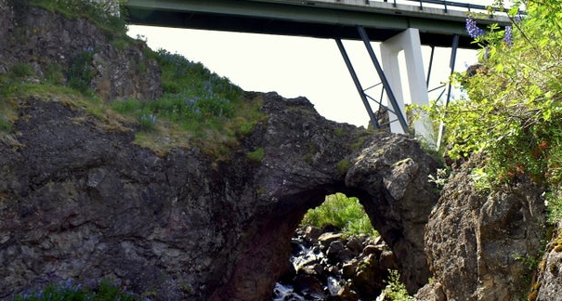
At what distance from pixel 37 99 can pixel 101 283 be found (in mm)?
4496

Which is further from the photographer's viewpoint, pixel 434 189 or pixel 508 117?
pixel 434 189

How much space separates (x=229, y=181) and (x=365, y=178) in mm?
3493

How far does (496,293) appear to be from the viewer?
7215 mm

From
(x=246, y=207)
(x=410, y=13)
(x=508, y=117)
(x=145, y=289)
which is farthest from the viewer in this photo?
(x=410, y=13)

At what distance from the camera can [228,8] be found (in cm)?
2018

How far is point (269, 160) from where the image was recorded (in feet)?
51.8

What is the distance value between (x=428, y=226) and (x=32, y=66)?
10664 millimetres

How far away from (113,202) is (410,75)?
13.4 meters

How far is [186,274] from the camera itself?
13.5 meters

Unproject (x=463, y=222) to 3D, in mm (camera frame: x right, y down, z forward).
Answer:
(2468, 973, 8228)

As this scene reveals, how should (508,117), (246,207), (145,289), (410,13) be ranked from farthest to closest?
(410,13) → (246,207) → (145,289) → (508,117)

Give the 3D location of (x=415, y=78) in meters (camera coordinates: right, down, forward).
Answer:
(4.98, -2.67, 22.49)

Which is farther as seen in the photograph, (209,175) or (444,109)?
(209,175)

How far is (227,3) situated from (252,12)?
936 mm

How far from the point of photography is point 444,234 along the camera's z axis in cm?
871

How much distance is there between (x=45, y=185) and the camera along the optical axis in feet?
40.4

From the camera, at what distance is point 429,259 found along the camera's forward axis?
30.8 feet

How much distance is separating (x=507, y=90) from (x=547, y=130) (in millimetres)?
705

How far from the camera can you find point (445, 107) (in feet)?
23.0

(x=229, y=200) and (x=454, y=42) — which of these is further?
(x=454, y=42)

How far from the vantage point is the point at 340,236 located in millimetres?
22457

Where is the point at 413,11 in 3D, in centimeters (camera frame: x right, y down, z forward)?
(501, -525, 2294)
